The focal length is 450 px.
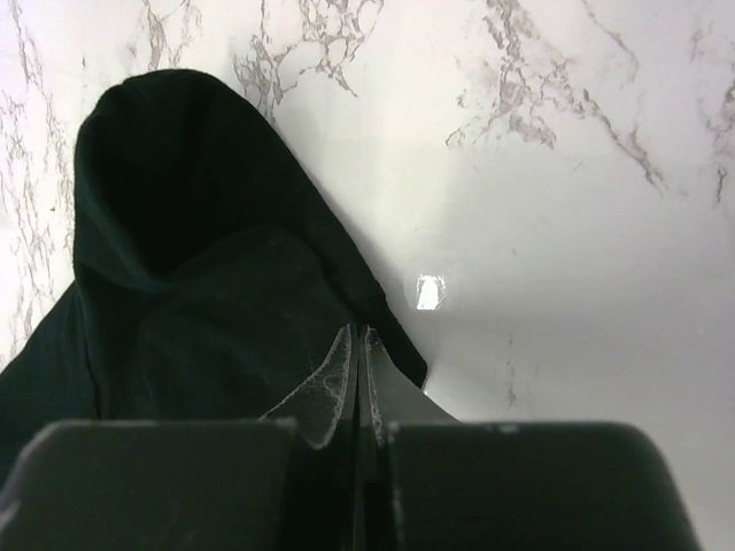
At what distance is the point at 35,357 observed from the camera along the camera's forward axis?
0.930 feet

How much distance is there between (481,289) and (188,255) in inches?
4.75

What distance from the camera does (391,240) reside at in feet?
0.52

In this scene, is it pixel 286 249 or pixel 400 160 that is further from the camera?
pixel 286 249

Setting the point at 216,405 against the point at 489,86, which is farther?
the point at 216,405

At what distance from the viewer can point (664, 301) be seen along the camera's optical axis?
0.12 m

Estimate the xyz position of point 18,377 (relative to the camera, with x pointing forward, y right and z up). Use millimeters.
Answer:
(294, -230, -67)

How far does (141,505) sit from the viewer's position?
30 millimetres

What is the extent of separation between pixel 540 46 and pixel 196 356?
17.8 centimetres

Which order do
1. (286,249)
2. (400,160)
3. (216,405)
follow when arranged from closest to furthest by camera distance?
(400,160) → (286,249) → (216,405)

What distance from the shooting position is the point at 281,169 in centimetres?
17.4

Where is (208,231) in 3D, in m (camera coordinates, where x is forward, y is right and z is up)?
(0.186, -0.065, 0.019)

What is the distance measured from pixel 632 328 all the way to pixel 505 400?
0.04 m

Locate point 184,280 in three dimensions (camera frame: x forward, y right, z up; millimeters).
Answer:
(191, -77, -2)

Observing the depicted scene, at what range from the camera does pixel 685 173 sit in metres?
0.11

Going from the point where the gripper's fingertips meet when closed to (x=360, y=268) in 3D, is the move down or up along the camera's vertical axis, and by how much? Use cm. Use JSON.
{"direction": "up", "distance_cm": 2.4}

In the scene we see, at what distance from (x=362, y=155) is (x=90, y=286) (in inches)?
5.30

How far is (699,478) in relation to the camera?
4.49 inches

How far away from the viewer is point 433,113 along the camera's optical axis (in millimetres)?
146

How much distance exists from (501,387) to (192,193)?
0.14 m

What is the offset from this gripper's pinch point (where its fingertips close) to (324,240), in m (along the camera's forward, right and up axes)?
(0.018, -0.013, 0.034)

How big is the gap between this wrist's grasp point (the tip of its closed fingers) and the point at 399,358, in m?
0.02

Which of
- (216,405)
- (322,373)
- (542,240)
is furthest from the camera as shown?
(216,405)

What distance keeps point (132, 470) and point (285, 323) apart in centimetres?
14.5

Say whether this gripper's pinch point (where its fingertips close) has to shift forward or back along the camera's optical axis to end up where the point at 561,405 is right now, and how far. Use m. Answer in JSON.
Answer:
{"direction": "back", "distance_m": 0.018}

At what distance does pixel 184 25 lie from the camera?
0.21m
